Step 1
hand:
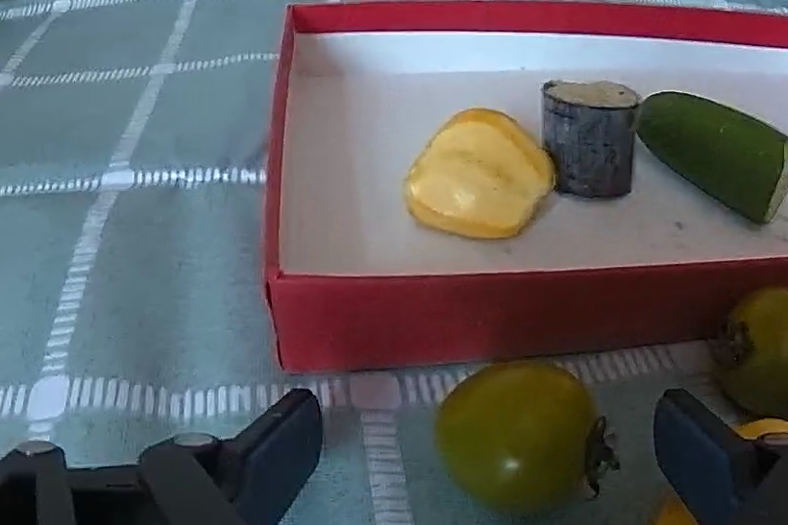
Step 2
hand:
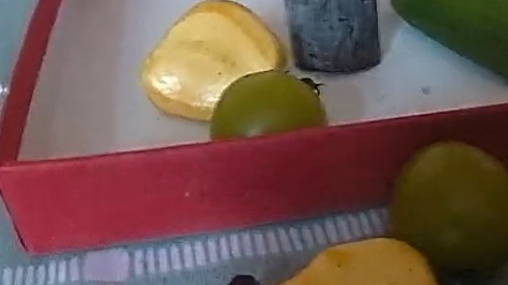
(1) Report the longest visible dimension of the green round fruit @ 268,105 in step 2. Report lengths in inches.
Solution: 1.2
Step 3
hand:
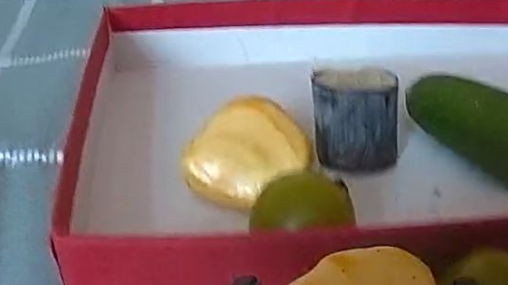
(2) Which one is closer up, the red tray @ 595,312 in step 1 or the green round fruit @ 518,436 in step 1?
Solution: green round fruit
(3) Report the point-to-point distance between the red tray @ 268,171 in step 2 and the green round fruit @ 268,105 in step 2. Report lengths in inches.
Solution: 0.8
